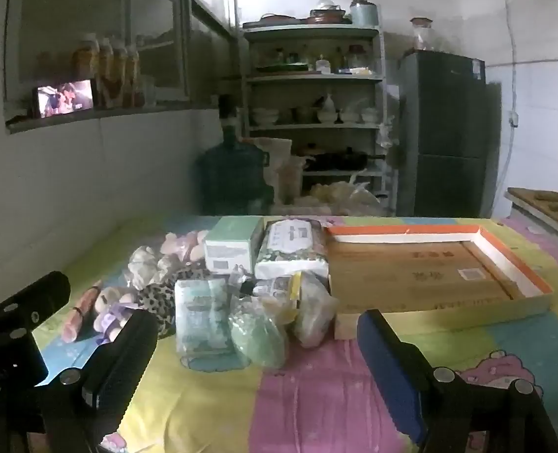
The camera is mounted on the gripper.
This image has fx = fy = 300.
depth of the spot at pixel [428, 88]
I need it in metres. 1.67 m.
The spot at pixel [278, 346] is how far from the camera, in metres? 0.25 m.
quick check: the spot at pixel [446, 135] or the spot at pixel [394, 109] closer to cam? The spot at pixel [446, 135].
